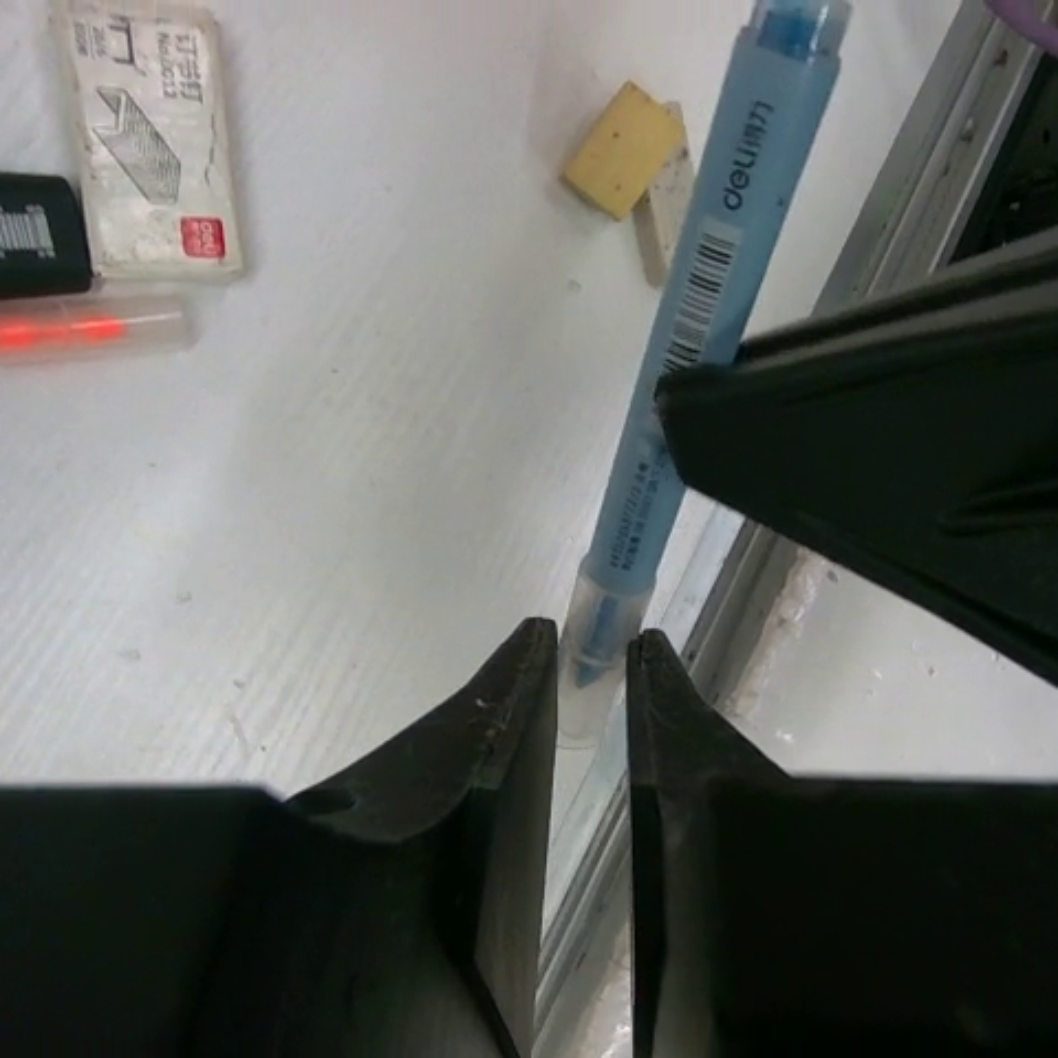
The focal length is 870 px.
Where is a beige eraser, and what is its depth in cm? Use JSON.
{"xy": [627, 150], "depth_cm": 24.7}
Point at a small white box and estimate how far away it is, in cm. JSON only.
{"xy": [142, 133], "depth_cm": 17.6}
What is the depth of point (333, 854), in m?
0.043
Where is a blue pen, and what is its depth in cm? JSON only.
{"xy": [686, 331], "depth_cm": 10.5}
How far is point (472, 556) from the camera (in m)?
0.256
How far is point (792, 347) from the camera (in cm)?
10.2
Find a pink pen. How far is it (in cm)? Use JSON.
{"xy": [58, 336], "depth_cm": 17.9}
